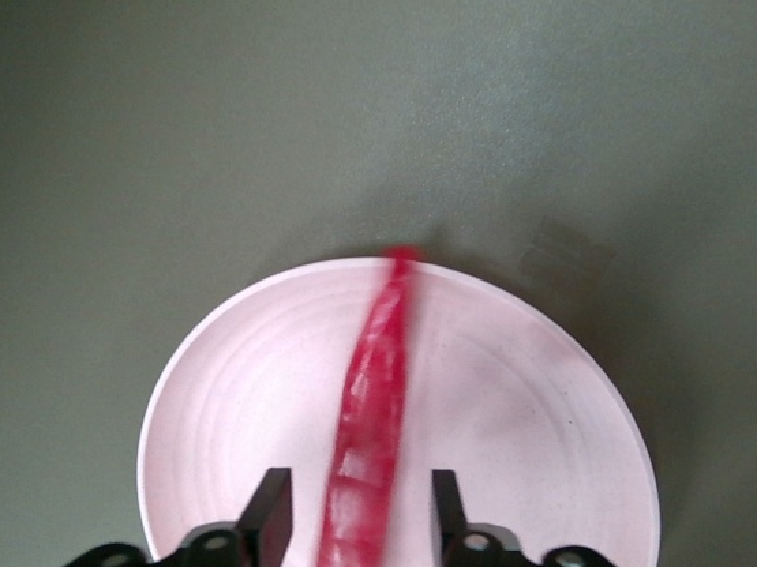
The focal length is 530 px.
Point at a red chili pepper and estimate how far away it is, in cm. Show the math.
Position in the image: (377, 390)
Edges: (338, 431), (399, 442)
Apparent size = √((399 − 338)² + (442 − 431)²) = 62 px
Physical size ≈ 2.5 cm
Distance = focal length × physical size ÷ apparent size = 530 × 2.5 ÷ 62 = 21.4 cm
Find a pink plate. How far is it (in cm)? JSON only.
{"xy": [525, 417], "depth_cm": 20.0}
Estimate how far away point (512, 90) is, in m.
0.19
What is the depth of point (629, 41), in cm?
17.7
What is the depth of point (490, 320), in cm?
19.0
